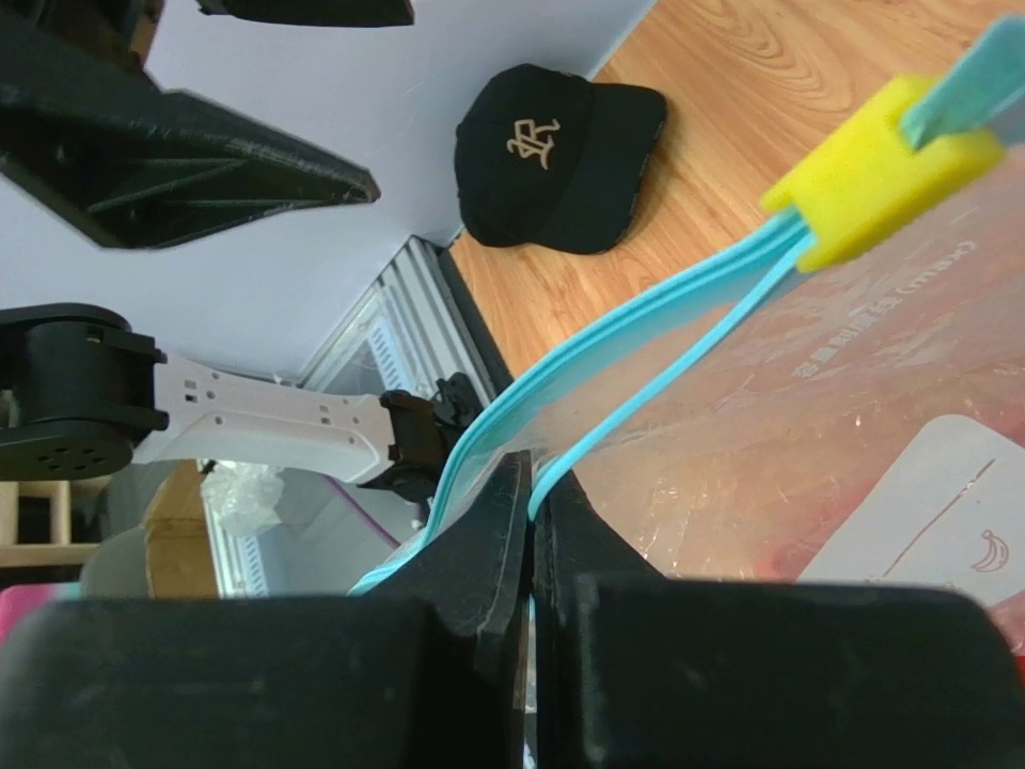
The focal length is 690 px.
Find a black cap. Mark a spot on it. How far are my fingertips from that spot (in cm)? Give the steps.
Where the fingertips would meet: pixel (529, 461), depth ≈ 14.9 cm
Black cap: pixel (557, 131), depth ≈ 63.7 cm
Forward = object depth − fingertip depth = 63.7 − 14.9 = 48.8 cm
Right of the fingertips ≈ 2.4 cm
Down from the fingertips ≈ -24.9 cm
Straight-line distance = √(forward² + right² + down²) = √(48.8² + 2.4² + (-24.9)²) = 54.8 cm
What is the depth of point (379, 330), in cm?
87.1
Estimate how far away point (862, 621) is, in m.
0.033
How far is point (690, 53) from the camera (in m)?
0.627
